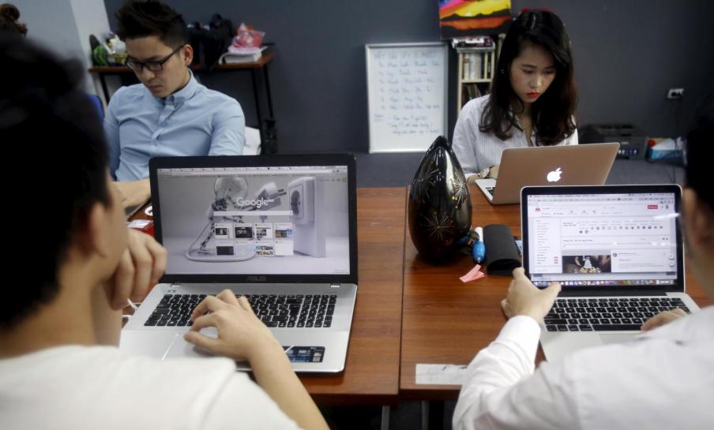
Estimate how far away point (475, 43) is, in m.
3.463
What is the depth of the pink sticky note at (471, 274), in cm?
116.1
